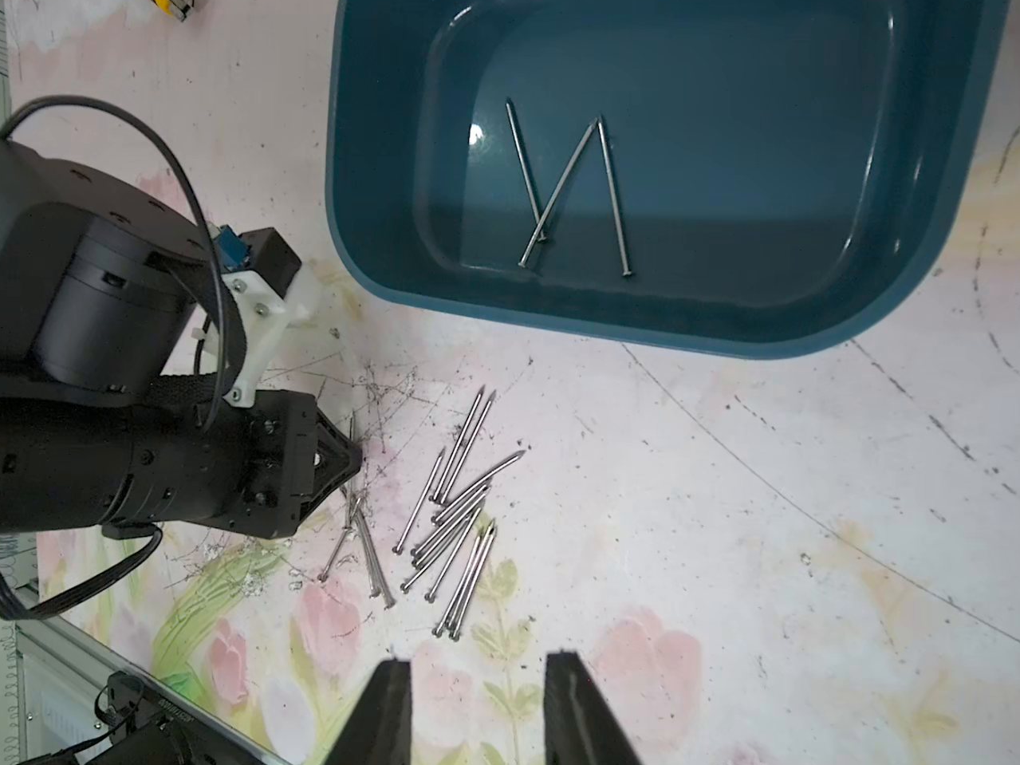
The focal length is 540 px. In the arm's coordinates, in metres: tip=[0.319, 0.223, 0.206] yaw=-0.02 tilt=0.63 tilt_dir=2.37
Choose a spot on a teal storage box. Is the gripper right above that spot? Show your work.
Teal storage box: pixel (362, 160)
Where the gripper would land: (659, 474)
Error right in the picture ≈ -0.139 m
Error up in the picture ≈ 0.145 m
Picture right, in the arm's axes = (cos(yaw), sin(yaw)) = (cos(-0.02), sin(-0.02)) = (1.000, -0.020)
Picture up, in the arm's axes = (-sin(yaw), cos(yaw)) = (0.020, 1.000)
Move = error right × picture right + error up × picture up = -0.139 × (1.000, -0.020) + 0.145 × (0.020, 1.000) = (-0.136, 0.148) m
Target = tip + move = (0.319, 0.223) + (-0.136, 0.148) = (0.183, 0.371) m
Distance to move = √((-0.136)² + 0.148²) = 0.201 m
Lined up (within 0.02 m)? 0.201 ≥ 0.02, so no
